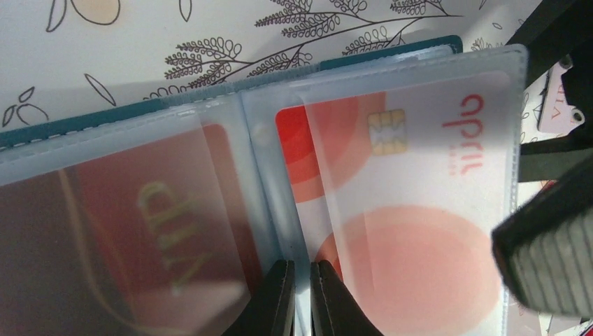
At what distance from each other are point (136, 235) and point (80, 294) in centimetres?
1.8

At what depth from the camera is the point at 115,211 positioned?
0.228 ft

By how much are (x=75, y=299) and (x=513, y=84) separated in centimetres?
12.4

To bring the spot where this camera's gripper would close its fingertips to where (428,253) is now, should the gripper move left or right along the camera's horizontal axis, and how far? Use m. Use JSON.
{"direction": "right", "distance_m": 0.038}

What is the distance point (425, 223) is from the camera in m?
0.09

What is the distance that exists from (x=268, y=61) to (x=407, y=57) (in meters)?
0.05

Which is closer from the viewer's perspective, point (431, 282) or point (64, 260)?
point (64, 260)

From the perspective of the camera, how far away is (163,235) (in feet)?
0.24

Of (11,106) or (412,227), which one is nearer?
(11,106)

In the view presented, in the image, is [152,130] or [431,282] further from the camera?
[431,282]

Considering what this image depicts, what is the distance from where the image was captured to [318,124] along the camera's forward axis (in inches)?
3.14

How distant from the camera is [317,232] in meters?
0.09

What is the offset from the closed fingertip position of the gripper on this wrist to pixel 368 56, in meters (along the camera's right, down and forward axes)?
(0.020, -0.069, 0.000)

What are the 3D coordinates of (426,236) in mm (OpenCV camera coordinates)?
(38, 21, 89)

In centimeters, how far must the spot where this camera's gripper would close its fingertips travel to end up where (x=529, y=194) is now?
12.1

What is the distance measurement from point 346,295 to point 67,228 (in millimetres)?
63

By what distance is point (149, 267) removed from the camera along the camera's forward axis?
75mm

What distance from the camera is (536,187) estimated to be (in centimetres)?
14.3

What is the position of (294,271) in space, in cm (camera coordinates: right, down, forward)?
(-0.1, 3.0, 8.7)

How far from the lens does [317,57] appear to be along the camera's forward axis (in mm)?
89

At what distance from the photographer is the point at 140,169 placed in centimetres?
7.0

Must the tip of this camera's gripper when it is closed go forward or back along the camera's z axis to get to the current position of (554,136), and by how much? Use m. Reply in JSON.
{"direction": "forward", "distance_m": 0.050}

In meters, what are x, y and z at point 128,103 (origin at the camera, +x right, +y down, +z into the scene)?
(-0.041, -0.015, 0.072)

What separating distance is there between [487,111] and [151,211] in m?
0.09

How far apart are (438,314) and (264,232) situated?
64mm
